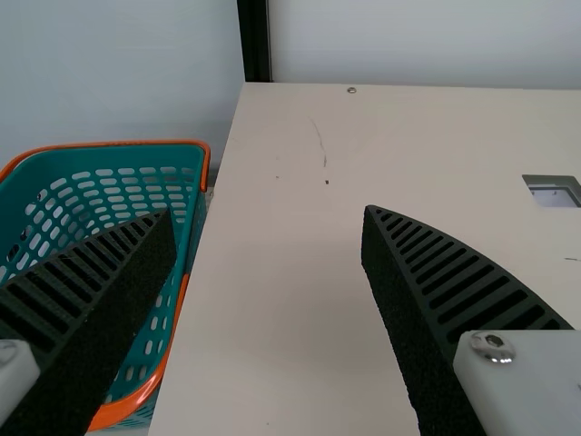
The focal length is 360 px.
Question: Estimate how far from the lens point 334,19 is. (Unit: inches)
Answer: 21 in

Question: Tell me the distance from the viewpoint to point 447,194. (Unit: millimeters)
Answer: 397 mm

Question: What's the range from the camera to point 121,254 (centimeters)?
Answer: 10 cm

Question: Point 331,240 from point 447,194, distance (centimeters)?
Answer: 15 cm

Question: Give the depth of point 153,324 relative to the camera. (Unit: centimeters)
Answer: 54 cm

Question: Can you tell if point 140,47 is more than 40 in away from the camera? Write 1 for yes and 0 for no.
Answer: 0

